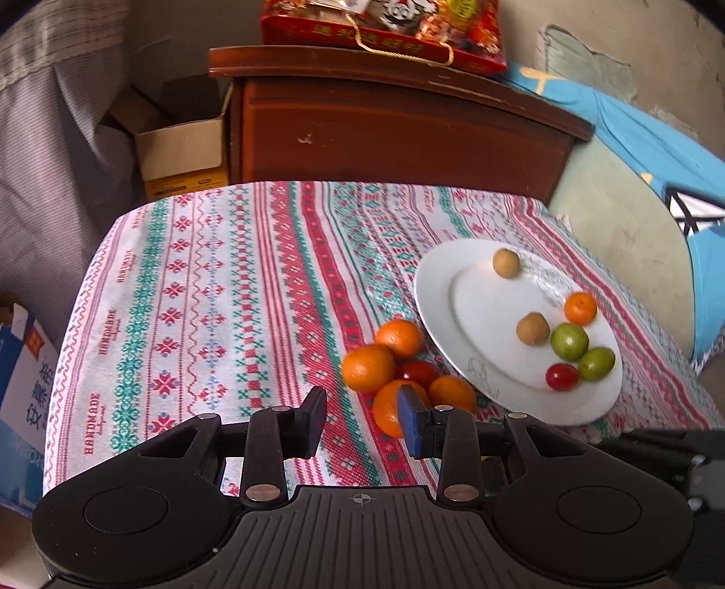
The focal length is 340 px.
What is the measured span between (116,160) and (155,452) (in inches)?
16.95

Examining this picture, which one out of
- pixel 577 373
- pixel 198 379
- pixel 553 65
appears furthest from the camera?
pixel 553 65

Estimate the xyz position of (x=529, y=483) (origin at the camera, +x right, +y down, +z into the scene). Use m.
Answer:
(0.034, 0.035, 0.057)

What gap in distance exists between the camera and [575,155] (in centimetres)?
39.9

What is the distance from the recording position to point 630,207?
0.327 metres

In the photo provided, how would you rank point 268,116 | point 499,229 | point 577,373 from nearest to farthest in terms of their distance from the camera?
point 577,373 → point 268,116 → point 499,229

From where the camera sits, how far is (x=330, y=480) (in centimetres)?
15.7

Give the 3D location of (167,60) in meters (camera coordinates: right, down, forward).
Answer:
(-0.391, -0.503, 0.444)

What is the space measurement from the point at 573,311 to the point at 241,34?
72.3 centimetres

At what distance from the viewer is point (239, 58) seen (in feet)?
0.704

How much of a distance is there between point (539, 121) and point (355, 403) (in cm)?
39.1

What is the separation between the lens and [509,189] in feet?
1.364

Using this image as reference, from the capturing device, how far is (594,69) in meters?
0.481

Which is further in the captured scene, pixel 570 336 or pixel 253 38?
pixel 253 38

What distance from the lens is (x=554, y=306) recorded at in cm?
28.6

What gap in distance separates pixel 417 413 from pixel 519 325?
15.8 centimetres

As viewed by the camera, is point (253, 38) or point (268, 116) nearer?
point (268, 116)

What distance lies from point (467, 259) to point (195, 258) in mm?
241

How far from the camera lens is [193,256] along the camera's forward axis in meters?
0.258

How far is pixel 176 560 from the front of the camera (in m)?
0.036

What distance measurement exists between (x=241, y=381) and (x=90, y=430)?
0.338 ft

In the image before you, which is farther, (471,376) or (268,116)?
(268,116)

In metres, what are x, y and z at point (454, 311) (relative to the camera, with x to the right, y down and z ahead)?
(0.070, -0.002, 0.254)
